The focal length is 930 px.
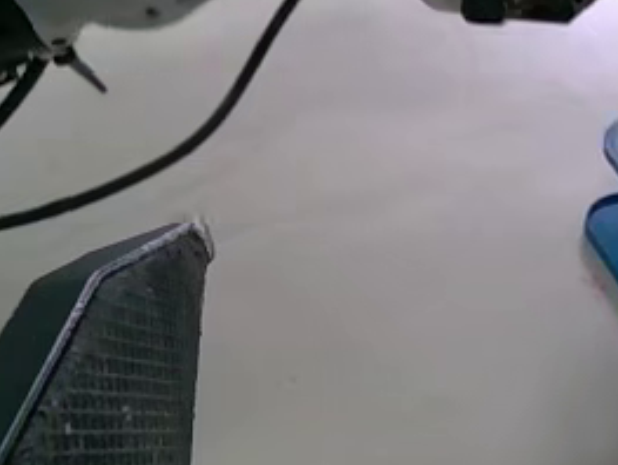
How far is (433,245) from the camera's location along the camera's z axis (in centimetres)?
32.6

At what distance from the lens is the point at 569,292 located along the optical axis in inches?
12.19

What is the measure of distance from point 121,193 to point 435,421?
0.456 feet

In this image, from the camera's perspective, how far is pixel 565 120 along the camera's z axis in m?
0.38

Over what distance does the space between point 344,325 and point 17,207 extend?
0.398ft

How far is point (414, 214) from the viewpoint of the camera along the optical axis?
0.34 meters

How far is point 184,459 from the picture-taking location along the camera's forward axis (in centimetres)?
9.4

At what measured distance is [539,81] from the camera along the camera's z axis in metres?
0.39

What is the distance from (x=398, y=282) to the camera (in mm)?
314

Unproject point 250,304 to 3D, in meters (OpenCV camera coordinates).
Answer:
(-0.018, 0.023, 0.307)

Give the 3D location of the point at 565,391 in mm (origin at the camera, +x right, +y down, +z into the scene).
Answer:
(79, 49, 281)

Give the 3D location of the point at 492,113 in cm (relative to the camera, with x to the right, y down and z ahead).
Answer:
(7.6, -4.9, 37.6)

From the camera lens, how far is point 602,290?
310 mm

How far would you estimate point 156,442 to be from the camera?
8.6 cm

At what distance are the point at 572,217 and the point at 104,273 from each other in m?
0.28

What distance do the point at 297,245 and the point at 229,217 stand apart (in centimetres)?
2.7
